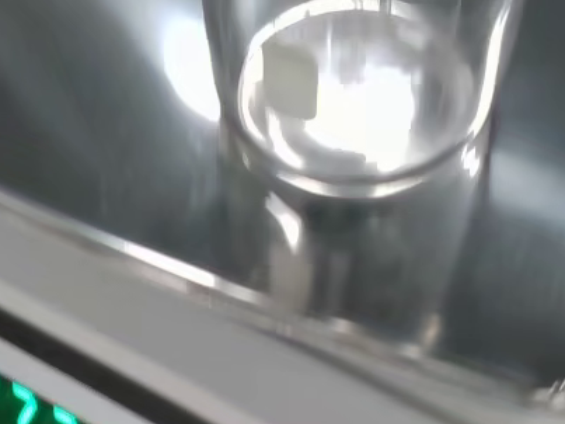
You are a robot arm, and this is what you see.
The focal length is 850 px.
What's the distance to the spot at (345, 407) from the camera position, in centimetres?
18.1
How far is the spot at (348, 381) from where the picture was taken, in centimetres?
18.4
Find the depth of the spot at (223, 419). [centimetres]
18.1
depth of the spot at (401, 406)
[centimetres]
18.1
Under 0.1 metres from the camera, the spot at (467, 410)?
No.
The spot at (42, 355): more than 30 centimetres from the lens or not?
No.
